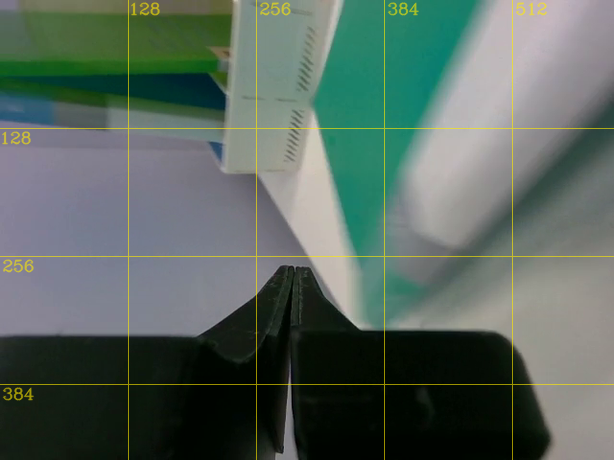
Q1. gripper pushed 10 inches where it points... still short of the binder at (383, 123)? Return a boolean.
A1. false

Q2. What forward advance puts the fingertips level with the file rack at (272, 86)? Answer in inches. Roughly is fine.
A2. 10 inches

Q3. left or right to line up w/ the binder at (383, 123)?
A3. right

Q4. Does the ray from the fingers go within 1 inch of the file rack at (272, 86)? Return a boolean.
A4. false

